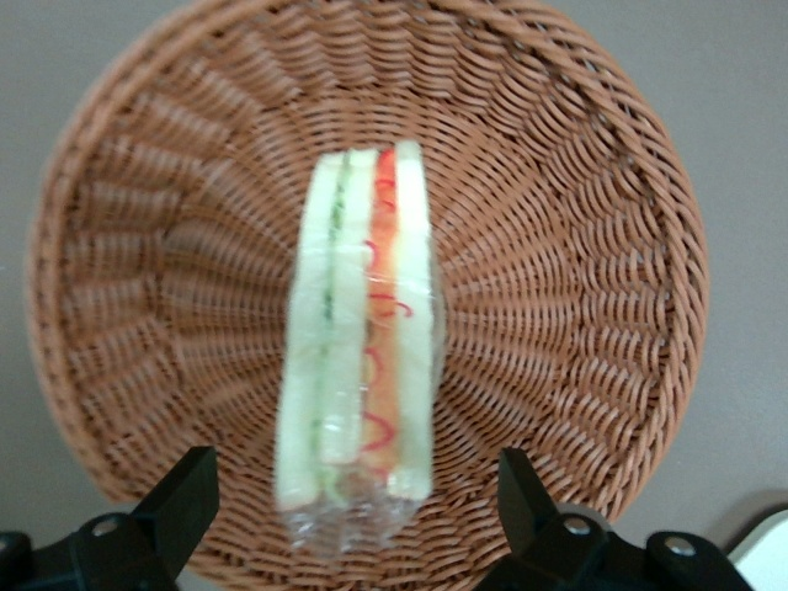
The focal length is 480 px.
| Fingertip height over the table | 10.5 cm |
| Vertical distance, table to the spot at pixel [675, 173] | 5.7 cm |
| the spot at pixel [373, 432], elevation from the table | 11.6 cm |
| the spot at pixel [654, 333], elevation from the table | 4.8 cm |
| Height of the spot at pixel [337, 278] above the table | 9.2 cm |
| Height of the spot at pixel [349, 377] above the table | 10.9 cm |
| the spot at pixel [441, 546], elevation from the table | 3.2 cm |
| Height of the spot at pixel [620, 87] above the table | 5.5 cm |
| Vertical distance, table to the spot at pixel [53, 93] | 0.0 cm |
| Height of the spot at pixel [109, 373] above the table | 3.4 cm |
